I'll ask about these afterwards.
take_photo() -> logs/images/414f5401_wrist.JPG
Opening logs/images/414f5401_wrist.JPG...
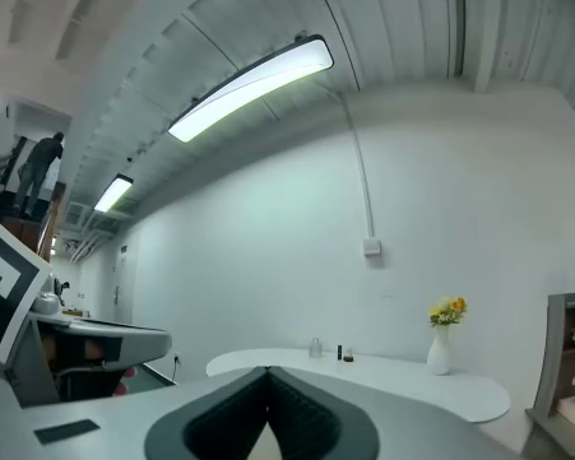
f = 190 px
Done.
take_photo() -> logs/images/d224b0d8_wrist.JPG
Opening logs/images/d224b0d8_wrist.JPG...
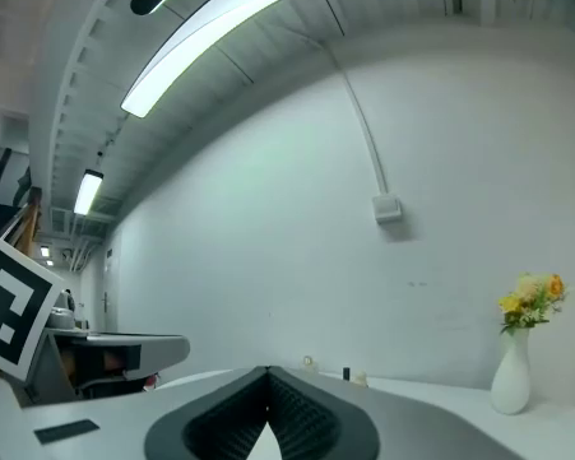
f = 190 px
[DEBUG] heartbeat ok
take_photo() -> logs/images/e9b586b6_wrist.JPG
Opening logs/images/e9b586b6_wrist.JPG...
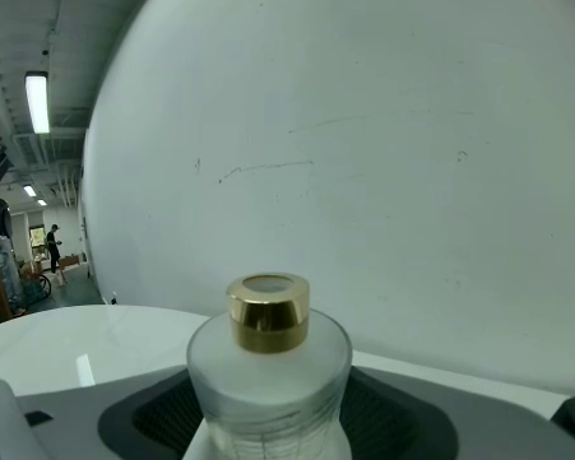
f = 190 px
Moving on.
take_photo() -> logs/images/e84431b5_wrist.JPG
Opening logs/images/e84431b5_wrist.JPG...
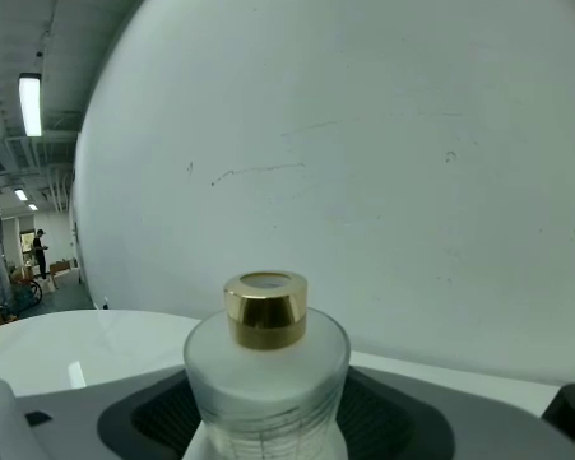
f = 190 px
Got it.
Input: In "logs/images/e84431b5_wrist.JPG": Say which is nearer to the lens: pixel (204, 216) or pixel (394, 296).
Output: pixel (394, 296)
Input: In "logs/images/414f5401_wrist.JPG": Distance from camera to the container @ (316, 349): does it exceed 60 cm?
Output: yes
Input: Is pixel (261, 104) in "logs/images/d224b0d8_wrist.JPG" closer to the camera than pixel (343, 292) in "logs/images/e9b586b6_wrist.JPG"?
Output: no
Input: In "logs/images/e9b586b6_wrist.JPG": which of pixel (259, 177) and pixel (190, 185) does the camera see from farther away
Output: pixel (190, 185)
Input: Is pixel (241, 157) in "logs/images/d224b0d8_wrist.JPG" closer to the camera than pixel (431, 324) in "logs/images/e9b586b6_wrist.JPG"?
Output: no
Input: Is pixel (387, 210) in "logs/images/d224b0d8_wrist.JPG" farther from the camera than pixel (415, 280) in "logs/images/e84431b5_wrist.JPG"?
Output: yes
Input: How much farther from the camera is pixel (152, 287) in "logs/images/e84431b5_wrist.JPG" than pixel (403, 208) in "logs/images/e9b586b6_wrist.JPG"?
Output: 26 cm
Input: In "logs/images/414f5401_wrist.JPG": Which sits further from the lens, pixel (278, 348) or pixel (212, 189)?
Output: pixel (212, 189)
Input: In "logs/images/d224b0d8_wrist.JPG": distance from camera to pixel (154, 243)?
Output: 151 cm
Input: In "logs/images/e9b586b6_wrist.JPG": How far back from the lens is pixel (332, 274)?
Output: 18 cm
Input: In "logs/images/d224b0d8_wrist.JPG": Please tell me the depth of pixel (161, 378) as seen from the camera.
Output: 110 cm
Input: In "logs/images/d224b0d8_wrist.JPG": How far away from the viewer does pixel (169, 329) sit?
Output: 115 cm
